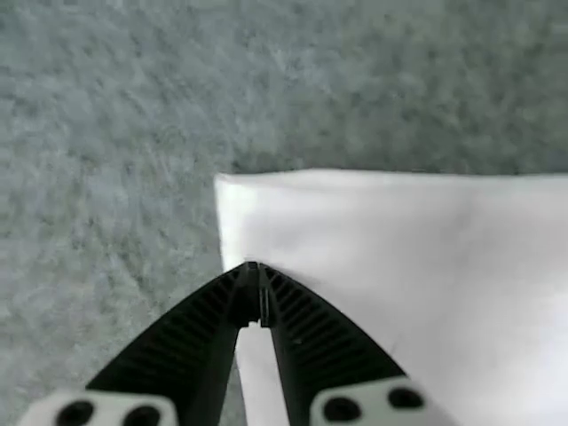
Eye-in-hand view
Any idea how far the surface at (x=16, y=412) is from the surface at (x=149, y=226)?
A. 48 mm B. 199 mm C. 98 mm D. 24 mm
C
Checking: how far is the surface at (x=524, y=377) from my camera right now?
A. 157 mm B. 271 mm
A
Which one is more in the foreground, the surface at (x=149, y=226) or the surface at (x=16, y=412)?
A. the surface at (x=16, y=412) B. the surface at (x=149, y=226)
B
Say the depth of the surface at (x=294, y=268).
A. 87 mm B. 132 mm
B
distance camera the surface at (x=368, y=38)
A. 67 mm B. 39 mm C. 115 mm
C
